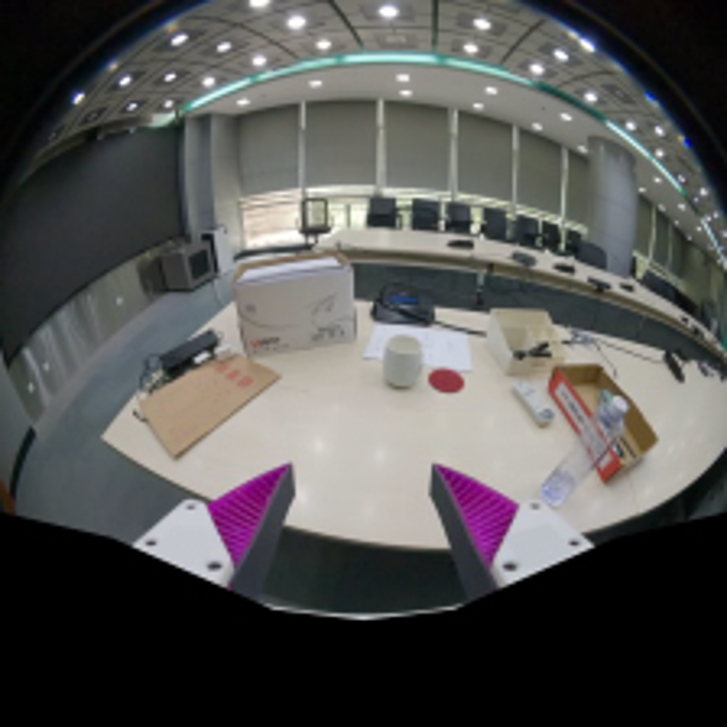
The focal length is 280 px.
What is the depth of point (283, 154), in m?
3.870
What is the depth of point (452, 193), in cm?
440.1
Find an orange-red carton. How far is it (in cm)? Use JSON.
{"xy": [595, 413], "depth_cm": 31.3}
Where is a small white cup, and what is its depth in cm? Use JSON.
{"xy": [404, 361], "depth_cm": 61.1}
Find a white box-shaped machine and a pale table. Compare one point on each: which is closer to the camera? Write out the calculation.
White box-shaped machine: pixel (293, 309), depth ≈ 71.0 cm
Pale table: pixel (342, 439), depth ≈ 53.6 cm
Depths: 53.6 < 71.0
Closer to the camera: pale table
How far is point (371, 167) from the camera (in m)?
4.138
